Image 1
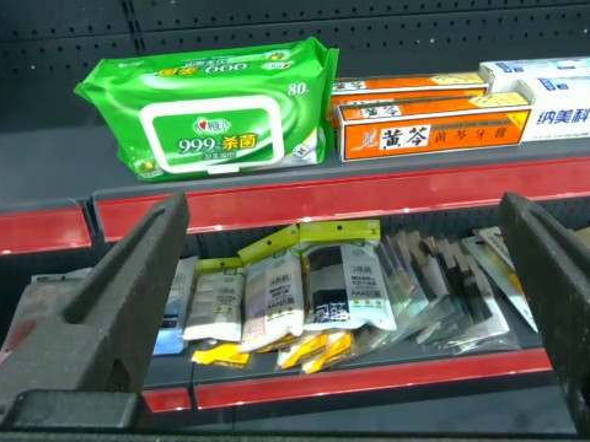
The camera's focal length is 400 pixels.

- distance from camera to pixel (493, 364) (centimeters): 90.1
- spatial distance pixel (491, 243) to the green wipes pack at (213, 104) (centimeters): 85.1
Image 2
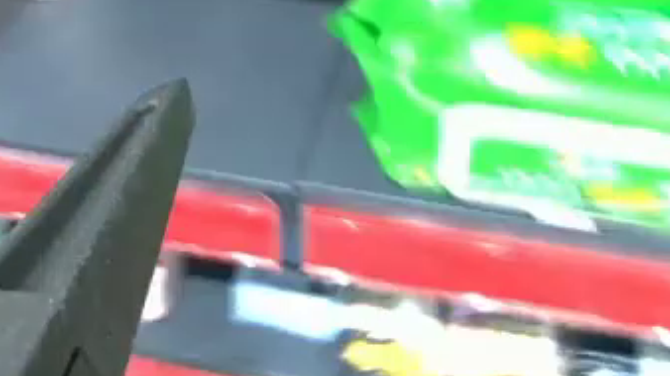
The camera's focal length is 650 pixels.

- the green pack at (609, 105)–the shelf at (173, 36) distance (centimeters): 27.1
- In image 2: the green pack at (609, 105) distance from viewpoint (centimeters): 24.8
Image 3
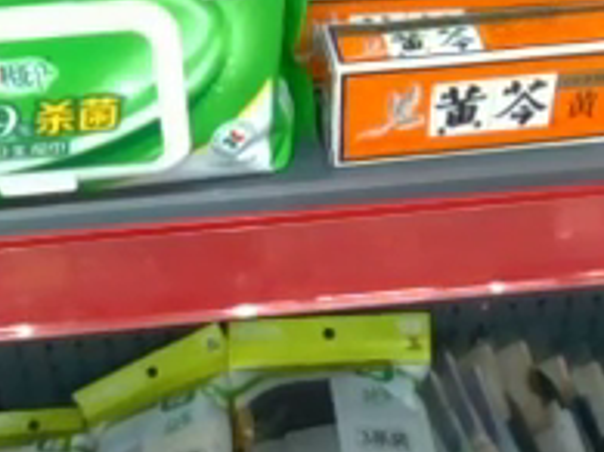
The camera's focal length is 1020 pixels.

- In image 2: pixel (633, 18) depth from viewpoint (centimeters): 25.8
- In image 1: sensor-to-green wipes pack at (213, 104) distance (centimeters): 35.0
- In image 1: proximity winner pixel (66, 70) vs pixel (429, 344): pixel (66, 70)
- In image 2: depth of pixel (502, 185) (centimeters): 30.2
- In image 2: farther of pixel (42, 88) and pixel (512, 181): pixel (42, 88)
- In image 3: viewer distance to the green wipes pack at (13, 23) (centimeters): 35.3
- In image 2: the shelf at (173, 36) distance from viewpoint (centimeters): 40.8
